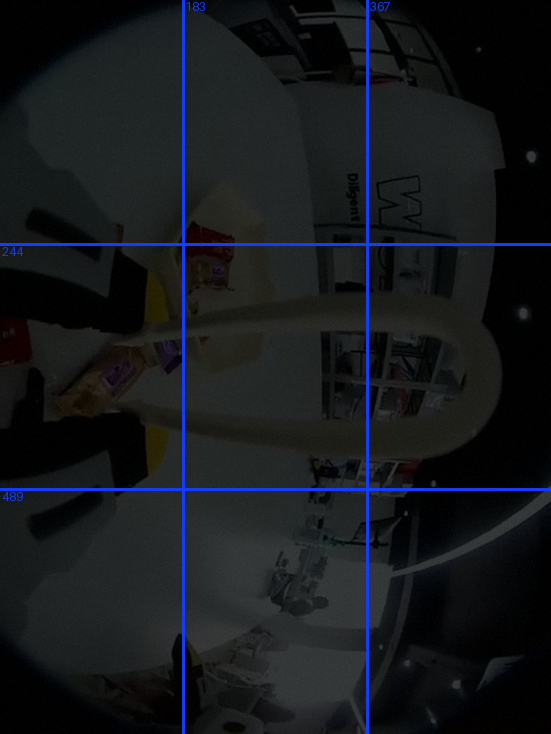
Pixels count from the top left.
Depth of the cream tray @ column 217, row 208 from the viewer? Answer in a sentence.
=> The range from the camera to the cream tray @ column 217, row 208 is 8.5 in.
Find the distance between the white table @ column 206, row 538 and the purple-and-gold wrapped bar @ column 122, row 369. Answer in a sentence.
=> The straight-line distance between the white table @ column 206, row 538 and the purple-and-gold wrapped bar @ column 122, row 369 is 10.5 in.
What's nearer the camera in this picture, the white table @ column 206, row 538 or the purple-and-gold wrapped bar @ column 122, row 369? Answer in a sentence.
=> Of the white table @ column 206, row 538 and the purple-and-gold wrapped bar @ column 122, row 369, the one in front from the camera's view is the purple-and-gold wrapped bar.
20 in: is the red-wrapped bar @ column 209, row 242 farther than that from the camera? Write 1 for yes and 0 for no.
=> 0
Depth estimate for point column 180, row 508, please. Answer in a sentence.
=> Seen from the camera, point column 180, row 508 lies at a depth of 8.8 in.
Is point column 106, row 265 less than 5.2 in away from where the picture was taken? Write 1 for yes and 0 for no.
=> 1
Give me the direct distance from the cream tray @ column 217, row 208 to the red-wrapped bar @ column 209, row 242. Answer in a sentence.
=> The cream tray @ column 217, row 208 and the red-wrapped bar @ column 209, row 242 are 2.3 in apart.
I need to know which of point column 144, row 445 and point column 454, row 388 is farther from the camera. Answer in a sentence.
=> Between point column 454, row 388 and point column 144, row 445, the one that lies farther from the camera is point column 454, row 388.
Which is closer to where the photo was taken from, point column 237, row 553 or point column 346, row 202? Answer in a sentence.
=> Looking at point column 237, row 553 and point column 346, row 202, what sits nearer the lens is point column 237, row 553.
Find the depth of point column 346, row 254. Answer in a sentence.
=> The estimated depth of point column 346, row 254 from the camera is 70.1 in.
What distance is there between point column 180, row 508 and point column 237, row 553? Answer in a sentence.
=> The real-world distance between point column 180, row 508 and point column 237, row 553 is approximately 9.9 in.
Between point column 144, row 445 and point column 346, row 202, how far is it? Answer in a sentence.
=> The distance of point column 346, row 202 from point column 144, row 445 is about 101.7 in.
